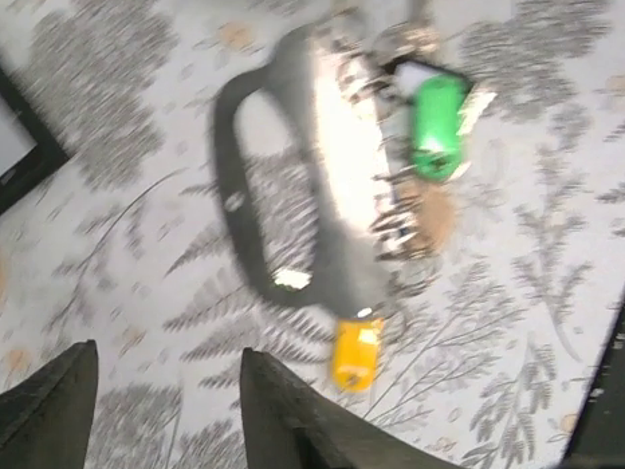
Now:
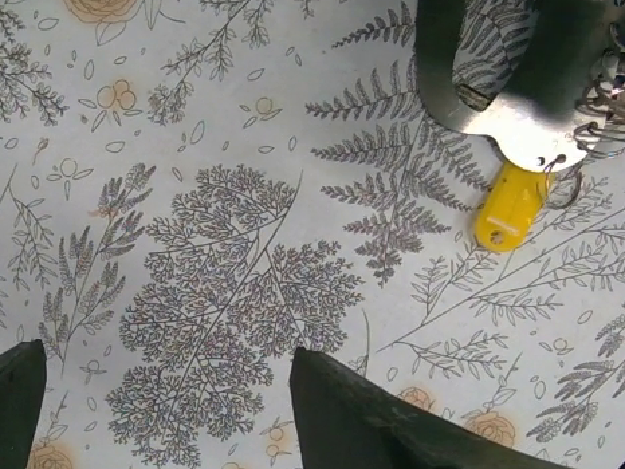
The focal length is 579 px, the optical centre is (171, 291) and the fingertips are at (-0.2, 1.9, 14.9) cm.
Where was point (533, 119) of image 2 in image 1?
[346, 278]
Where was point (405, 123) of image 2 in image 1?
[246, 313]
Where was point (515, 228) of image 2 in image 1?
[365, 368]
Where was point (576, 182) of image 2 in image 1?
[402, 314]
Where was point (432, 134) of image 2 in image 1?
[271, 314]
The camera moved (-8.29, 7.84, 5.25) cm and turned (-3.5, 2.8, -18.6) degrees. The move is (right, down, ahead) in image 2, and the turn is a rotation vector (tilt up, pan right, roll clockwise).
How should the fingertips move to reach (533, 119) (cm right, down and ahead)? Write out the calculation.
In image 1: (346, 278)
Lens distortion: small
Corrected for the turn = (346, 278) rotated by (3.5, -2.8, 18.6) degrees = (317, 295)
Disparity in x = 317 - 533 = -216 px
Pixels from centre = 317 - 171 = 146 px
Depth = (focal length * move right - pixels from centre * move ahead) / disparity = (579 * (-8.29) - 146 * 5.25) / (-216) = (-4799.91 - 766.5) / (-216) = -5566.41 / (-216) = 25.8 cm
Right of the camera: about 16.3 cm
Down from the camera: about -7.8 cm
Offset = (right, down, depth) - fingertips = (16.3, -7.8, 25.8) - (-0.2, 1.9, 14.9) = (16.5, -9.7, 10.9) cm
If I closed now, would that point be between the fingertips? no
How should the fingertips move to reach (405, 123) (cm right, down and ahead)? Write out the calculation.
In image 1: (246, 313)
Lens distortion: small
Corrected for the turn = (246, 313) rotated by (3.5, -2.8, 18.6) degrees = (213, 296)
Disparity in x = 213 - 405 = -192 px
Pixels from centre = 213 - 171 = 42 px
Depth = (focal length * move right - pixels from centre * move ahead) / disparity = (579 * (-8.29) - 42 * 5.25) / (-192) = (-4799.91 - 220.5) / (-192) = -5020.41 / (-192) = 26.1 cm
Right of the camera = (x - centre x) * depth / focal length = (405 - 171) * 26.1 / 579 = 10.5 cm
Down from the camera = (y - centre y) * depth / focal length = (123 - 291) * 26.1 / 579 = -7.6 cm
Offset = (right, down, depth) - fingertips = (10.5, -7.6, 26.1) - (-0.2, 1.9, 14.9) = (10.7, -9.5, 11.2) cm
If I closed now, would that point be between the fingertips? no
